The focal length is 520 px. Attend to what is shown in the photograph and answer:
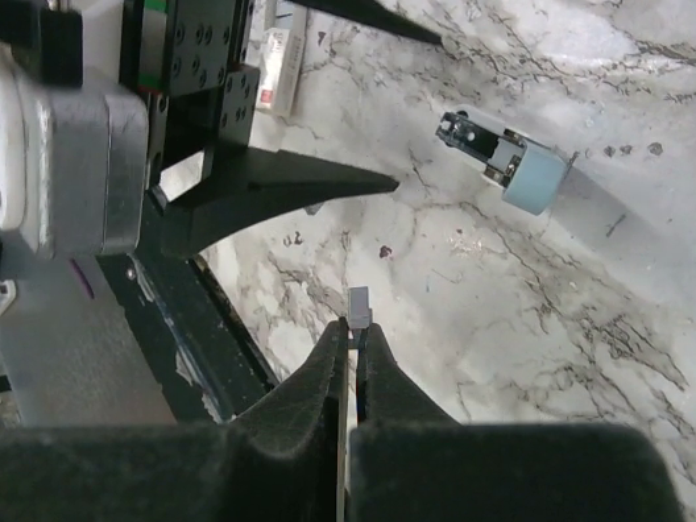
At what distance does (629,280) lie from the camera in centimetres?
22.0

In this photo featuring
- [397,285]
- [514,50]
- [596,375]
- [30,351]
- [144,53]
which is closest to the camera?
[144,53]

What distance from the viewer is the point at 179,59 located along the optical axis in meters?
0.17

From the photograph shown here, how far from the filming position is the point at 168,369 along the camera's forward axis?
19.40 inches

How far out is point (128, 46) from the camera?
16.0 cm

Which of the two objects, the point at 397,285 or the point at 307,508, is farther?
the point at 397,285

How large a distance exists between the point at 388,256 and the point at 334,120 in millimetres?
99

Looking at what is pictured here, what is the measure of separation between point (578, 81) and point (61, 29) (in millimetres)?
210

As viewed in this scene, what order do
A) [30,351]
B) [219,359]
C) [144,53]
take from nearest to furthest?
[144,53], [219,359], [30,351]

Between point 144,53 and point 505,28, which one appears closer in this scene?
point 144,53

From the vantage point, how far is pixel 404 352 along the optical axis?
0.31m

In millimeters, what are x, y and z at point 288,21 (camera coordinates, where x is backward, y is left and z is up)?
(-354, 40, 162)

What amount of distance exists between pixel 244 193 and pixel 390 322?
0.14 metres

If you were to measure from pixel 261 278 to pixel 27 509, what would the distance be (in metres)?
0.37

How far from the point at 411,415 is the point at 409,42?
266mm

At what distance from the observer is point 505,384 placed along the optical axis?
0.862 ft

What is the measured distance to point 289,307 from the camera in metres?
0.38

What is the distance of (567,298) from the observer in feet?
0.79

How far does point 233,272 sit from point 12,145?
310 mm

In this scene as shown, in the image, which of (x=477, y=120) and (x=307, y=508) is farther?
(x=477, y=120)

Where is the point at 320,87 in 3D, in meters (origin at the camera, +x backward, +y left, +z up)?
(-0.350, 0.018, 0.116)

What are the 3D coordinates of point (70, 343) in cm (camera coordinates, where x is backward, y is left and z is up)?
(-66.6, 34.7, -10.4)

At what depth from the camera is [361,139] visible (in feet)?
1.07
